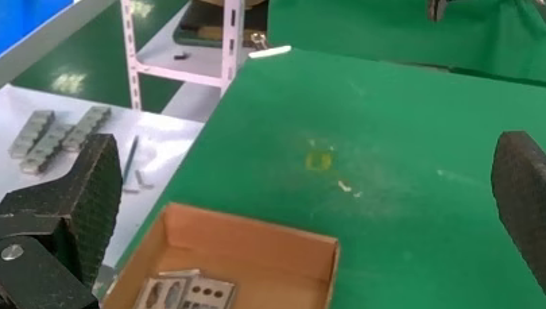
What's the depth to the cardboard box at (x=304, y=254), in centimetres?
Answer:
Measured from the camera, the cardboard box at (x=304, y=254) is 57.9cm away.
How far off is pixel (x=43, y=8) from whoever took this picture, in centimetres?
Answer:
Measured from the camera, pixel (x=43, y=8) is 39.0cm away.
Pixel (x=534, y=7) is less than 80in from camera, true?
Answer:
yes
